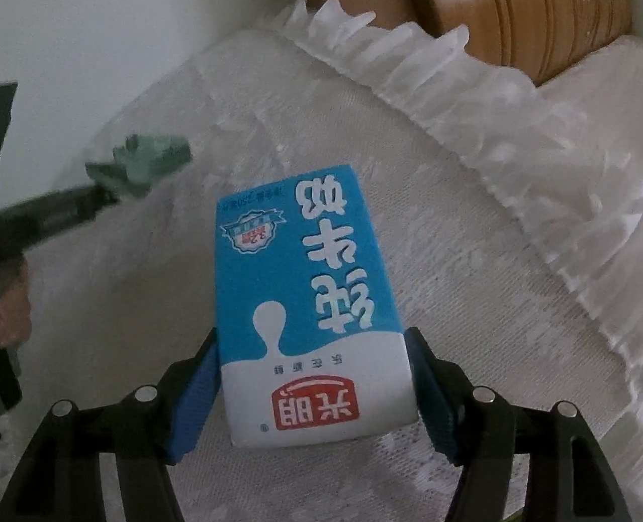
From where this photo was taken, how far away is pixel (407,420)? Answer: The depth is 0.081 m.
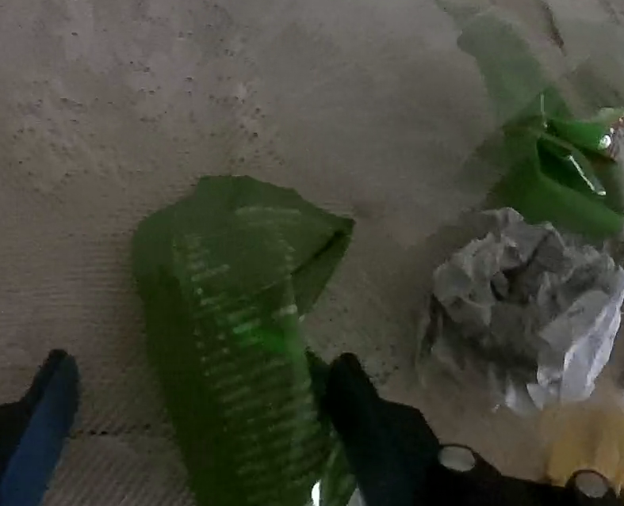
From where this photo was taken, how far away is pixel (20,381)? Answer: The depth is 0.106 m.
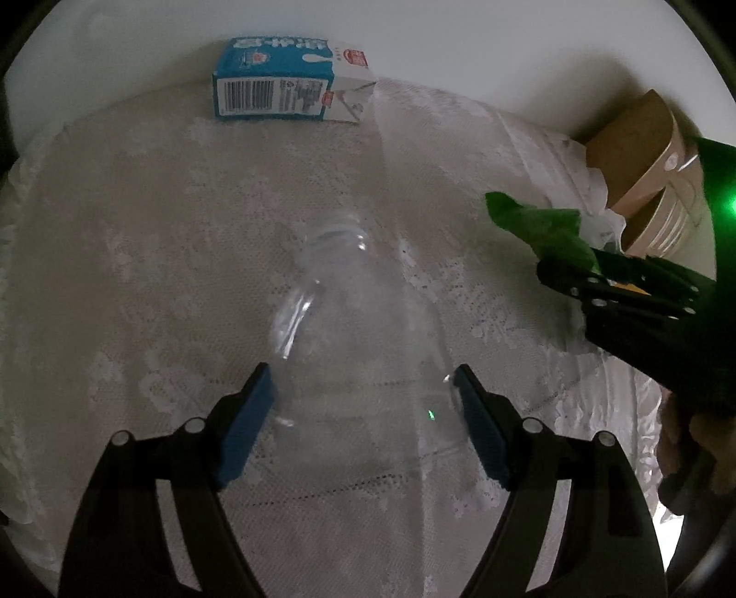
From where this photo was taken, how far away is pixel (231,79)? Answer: The depth is 0.115 m.
